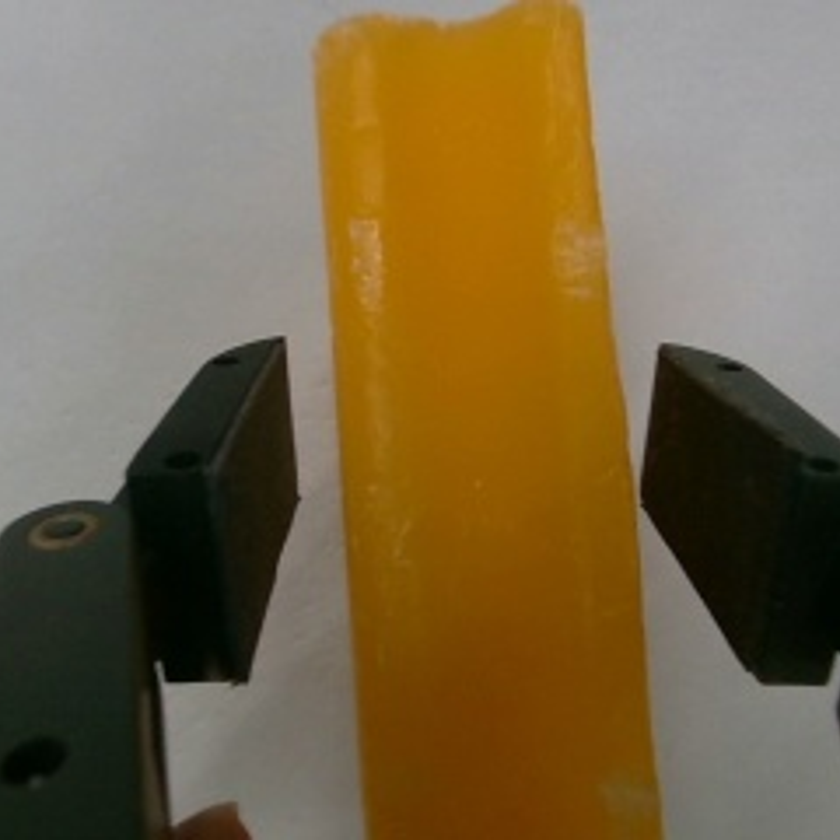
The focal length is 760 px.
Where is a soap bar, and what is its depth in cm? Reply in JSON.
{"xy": [488, 502], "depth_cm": 7.4}
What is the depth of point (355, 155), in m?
0.079
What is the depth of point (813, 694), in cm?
13.3
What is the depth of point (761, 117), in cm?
14.6
